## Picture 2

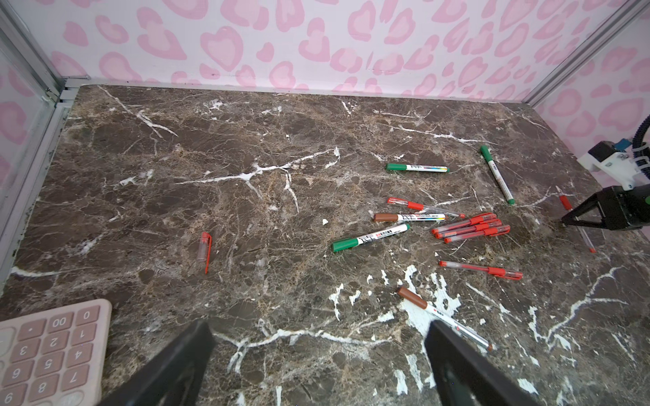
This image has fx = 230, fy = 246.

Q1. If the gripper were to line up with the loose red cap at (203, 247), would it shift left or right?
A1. left

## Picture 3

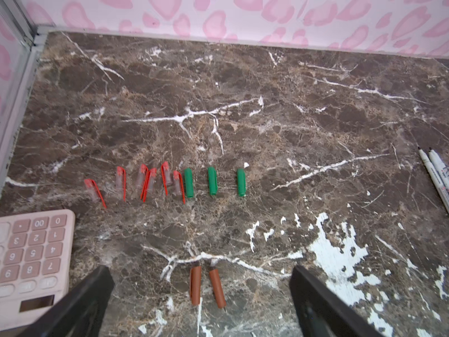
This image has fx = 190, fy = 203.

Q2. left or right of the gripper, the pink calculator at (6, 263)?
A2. left

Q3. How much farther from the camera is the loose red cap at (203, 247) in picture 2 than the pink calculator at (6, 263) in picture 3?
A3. 7.8 centimetres

